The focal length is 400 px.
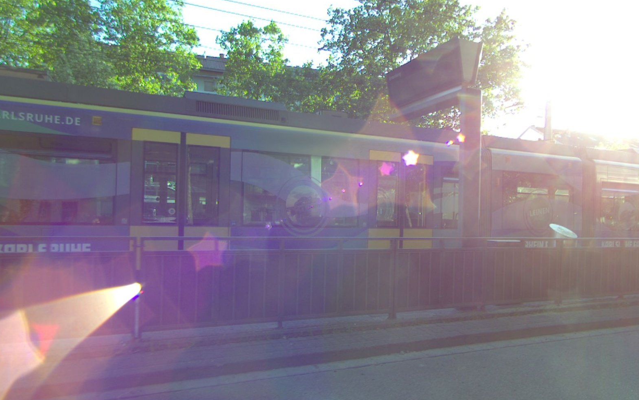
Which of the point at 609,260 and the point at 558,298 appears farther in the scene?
the point at 609,260

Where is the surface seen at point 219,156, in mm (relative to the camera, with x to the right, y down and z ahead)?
(-1667, -692, 6590)

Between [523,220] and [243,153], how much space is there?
6716 mm

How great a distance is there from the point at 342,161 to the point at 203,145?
2.57 m

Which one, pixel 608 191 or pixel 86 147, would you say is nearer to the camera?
pixel 86 147

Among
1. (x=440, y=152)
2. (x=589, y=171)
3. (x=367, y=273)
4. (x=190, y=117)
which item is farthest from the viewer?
(x=589, y=171)

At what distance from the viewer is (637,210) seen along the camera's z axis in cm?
1137

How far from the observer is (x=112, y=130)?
591 centimetres

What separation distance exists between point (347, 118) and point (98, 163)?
447 centimetres

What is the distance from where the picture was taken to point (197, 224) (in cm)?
642

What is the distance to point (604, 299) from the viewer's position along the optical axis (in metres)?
6.27

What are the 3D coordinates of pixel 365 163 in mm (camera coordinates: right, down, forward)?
(1150, -881, 10323)

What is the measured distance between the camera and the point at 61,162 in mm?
5614

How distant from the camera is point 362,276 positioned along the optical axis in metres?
4.68

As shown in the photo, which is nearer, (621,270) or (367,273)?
(367,273)

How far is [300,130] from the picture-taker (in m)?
7.21

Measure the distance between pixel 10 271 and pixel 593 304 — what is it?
23.5 ft

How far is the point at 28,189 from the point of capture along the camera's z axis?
215 inches

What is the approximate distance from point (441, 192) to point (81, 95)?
6.78 meters

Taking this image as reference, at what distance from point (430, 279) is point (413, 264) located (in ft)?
1.13

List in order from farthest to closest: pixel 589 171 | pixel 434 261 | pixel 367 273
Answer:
pixel 589 171
pixel 434 261
pixel 367 273

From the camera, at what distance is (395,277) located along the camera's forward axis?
16.0ft

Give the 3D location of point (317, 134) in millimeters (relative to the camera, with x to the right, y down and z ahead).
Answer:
(-44, -1147, 7375)
